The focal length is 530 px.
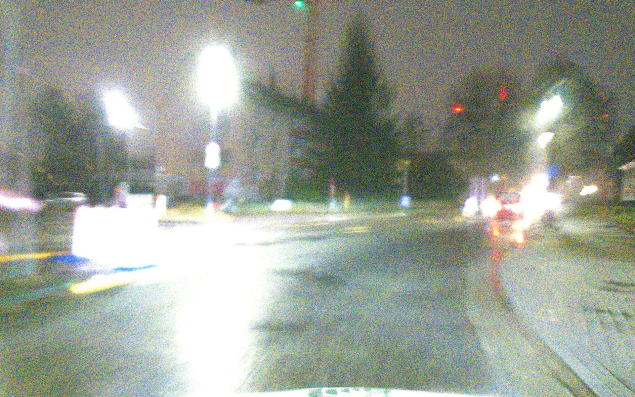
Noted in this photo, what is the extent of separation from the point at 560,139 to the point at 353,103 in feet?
70.4

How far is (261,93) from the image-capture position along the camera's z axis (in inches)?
2002

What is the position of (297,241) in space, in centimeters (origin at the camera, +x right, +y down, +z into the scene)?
(-76, 132, 1601)

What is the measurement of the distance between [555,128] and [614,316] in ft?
112

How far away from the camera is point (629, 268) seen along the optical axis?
454 inches

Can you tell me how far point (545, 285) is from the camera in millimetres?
9132

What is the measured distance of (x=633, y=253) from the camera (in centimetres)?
1502

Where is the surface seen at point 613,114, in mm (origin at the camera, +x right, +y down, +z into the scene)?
(19586, -5196, 35927)

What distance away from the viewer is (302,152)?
57438 mm

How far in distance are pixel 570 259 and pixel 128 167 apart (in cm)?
2464

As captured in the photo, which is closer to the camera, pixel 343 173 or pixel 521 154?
pixel 521 154

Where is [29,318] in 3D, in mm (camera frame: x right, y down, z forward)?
(-3214, 1282, 5860)

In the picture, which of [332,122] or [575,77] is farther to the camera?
[332,122]

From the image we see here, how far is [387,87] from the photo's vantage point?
175 feet

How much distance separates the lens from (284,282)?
8.74m

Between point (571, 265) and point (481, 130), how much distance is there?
50966 millimetres

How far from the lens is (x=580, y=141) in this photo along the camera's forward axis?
35.1m

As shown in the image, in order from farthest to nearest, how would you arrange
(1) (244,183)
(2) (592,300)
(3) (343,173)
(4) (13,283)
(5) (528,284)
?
(3) (343,173)
(1) (244,183)
(5) (528,284)
(2) (592,300)
(4) (13,283)

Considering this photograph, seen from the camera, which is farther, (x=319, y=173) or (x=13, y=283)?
(x=319, y=173)

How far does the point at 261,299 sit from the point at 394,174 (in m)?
47.2

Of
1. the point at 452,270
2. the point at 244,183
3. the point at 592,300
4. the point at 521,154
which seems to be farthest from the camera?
the point at 244,183

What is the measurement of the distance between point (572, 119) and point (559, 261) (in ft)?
83.9

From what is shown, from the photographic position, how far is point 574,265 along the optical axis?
1211cm
